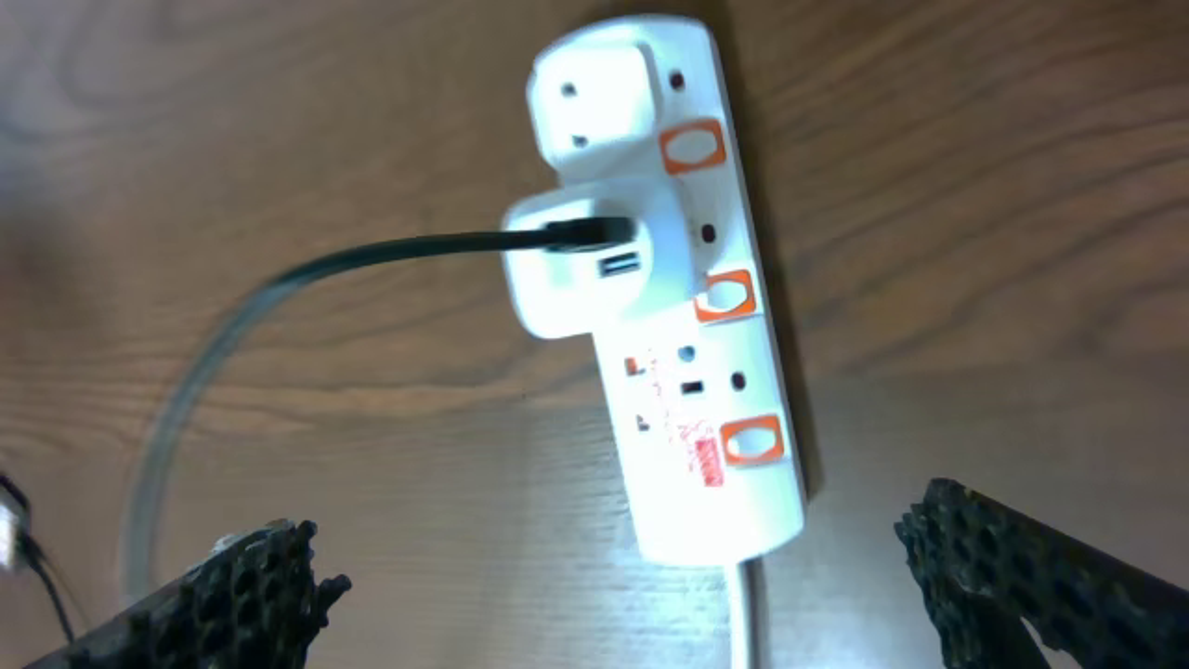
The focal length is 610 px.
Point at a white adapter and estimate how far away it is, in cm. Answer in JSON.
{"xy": [662, 294], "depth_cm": 19.7}
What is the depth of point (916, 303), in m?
0.220
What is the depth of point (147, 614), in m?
0.066
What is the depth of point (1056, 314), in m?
0.205
